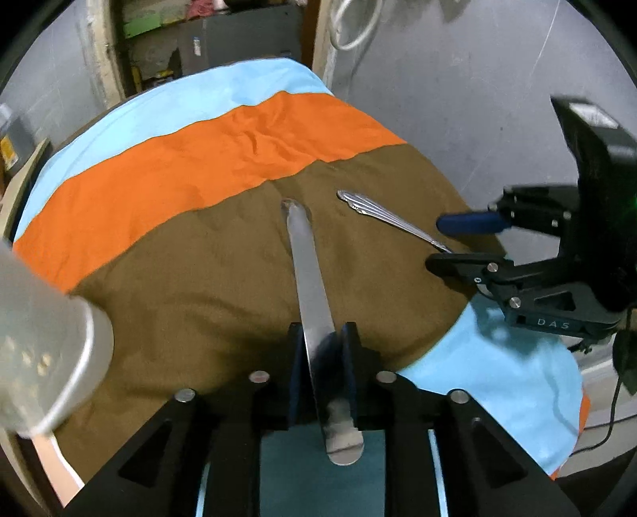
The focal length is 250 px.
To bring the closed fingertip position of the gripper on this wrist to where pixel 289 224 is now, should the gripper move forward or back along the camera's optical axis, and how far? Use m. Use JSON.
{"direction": "forward", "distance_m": 0.028}

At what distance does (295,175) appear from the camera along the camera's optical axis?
18.5 cm

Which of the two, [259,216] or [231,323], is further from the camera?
[259,216]

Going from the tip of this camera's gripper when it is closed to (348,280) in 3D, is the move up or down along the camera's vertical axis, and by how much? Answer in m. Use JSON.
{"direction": "up", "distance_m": 0.028}

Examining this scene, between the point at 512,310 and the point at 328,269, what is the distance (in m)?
0.111

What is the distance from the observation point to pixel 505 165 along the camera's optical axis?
48.3 cm

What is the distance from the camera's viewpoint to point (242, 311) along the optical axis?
12.5cm

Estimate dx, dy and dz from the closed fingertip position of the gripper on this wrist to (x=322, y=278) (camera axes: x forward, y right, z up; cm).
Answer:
(1.2, 0.2, 2.9)

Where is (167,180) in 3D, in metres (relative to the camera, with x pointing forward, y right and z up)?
(0.174, -0.133, 0.077)

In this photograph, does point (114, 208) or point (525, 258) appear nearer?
point (114, 208)

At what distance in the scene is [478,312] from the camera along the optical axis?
0.140 m

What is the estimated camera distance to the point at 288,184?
0.179 meters

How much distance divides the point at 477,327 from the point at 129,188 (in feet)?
0.995

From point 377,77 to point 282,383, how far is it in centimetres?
95.7

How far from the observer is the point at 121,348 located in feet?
0.357

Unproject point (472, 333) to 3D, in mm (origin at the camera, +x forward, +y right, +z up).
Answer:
(133, 99, -42)

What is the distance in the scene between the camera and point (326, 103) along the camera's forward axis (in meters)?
0.270

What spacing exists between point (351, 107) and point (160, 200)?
0.260 m

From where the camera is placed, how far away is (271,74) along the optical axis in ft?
0.921

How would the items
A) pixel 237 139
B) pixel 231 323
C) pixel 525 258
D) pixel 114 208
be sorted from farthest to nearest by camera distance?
pixel 525 258 → pixel 237 139 → pixel 114 208 → pixel 231 323

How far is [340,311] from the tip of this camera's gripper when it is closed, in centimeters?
1.6

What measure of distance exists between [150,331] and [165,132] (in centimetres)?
23.2

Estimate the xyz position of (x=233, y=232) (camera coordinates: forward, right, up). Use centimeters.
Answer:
(15.3, -5.6, 2.4)

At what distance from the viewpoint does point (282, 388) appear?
2.90 inches

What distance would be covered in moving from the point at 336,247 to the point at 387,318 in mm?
55

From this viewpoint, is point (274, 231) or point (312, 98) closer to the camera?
point (274, 231)

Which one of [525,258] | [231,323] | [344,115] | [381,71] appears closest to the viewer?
[231,323]
